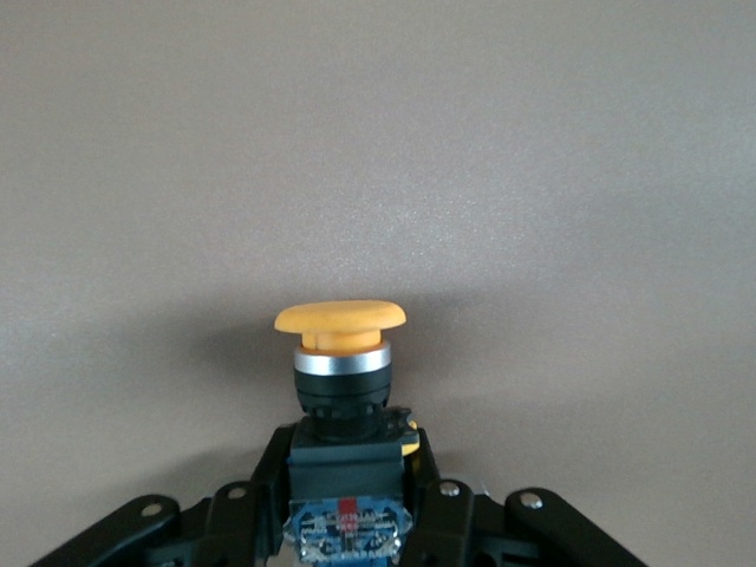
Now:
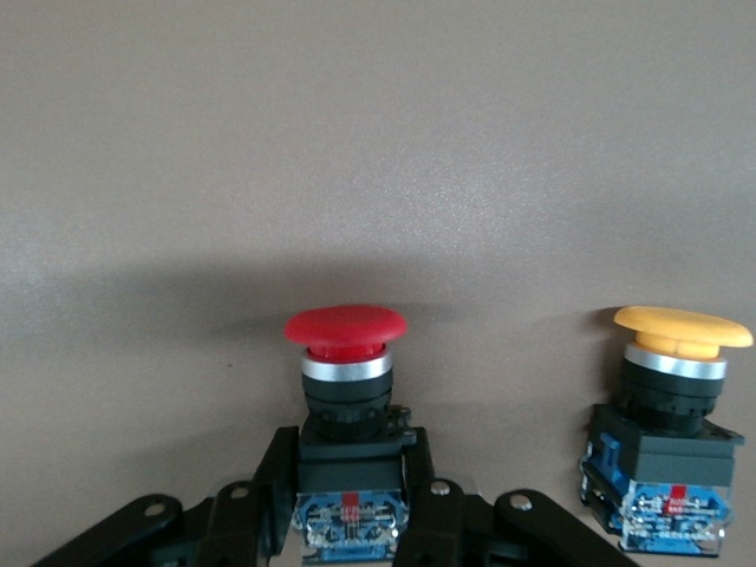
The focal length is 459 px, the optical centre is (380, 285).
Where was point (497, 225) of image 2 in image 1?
[170, 231]
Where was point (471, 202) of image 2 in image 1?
[140, 211]
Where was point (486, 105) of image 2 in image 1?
[144, 110]
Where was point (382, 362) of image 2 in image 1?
moved
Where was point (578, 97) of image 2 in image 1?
[239, 90]
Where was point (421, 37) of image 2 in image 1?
[68, 50]
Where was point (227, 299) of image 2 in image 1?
out of view
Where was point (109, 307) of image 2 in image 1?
out of view
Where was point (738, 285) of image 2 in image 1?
[444, 265]
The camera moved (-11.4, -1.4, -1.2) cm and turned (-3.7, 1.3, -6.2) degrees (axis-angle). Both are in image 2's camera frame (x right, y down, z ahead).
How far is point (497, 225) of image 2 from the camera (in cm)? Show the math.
Match in image 1: (170, 231)
Lens distortion: small
With the camera's turn undone = (170, 231) rotated by (3.7, -1.3, 6.2) degrees = (164, 176)
Parallax in x = 164 - 497 = -333 px
Pixels from centre = 164 - 380 = -216 px
Depth = (focal length * move right - pixels from centre * move ahead) / parallax = (459 * (-11.4) - (-216) * (-1.2)) / (-333) = (-5232.6 - 259.2) / (-333) = -5491.8 / (-333) = 16.5 cm
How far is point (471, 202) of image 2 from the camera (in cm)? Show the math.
Match in image 1: (140, 211)
Lens distortion: small
With the camera's turn undone = (140, 211) rotated by (3.7, -1.3, 6.2) degrees = (134, 152)
Parallax in x = 134 - 471 = -337 px
Pixels from centre = 134 - 380 = -246 px
Depth = (focal length * move right - pixels from centre * move ahead) / parallax = (459 * (-11.4) - (-246) * (-1.2)) / (-337) = (-5232.6 - 295.2) / (-337) = -5527.8 / (-337) = 16.4 cm
